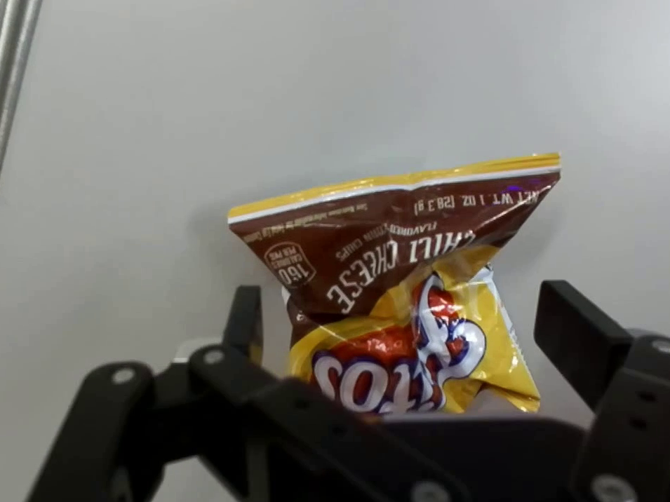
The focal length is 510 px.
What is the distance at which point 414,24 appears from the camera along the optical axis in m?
0.211

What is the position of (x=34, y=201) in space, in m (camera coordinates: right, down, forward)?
(-0.134, -0.022, 0.220)

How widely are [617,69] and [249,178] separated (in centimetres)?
16.1

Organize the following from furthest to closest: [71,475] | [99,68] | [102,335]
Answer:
[102,335], [99,68], [71,475]

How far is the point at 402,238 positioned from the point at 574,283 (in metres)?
0.105

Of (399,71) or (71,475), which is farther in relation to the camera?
(399,71)

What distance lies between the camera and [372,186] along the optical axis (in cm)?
19.6

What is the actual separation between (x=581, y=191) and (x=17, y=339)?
0.269 m

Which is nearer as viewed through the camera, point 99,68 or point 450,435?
point 450,435

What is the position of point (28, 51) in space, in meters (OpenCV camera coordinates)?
(-0.128, -0.083, 0.205)

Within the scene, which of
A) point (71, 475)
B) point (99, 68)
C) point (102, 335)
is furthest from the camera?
point (102, 335)

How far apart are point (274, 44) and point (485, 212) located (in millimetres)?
109

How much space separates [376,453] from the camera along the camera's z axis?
77 millimetres

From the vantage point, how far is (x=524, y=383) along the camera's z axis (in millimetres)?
225

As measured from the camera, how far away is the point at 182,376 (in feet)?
0.375

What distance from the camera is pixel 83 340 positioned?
23.8 centimetres

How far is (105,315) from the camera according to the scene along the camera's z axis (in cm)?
23.5

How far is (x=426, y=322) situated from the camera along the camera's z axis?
215 mm

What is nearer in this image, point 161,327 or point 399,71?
point 399,71

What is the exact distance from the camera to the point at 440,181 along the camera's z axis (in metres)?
0.192

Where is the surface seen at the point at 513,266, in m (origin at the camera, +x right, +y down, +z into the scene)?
(0.081, 0.007, 0.241)

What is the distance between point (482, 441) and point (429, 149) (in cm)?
15.6

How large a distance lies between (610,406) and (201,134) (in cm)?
18.1
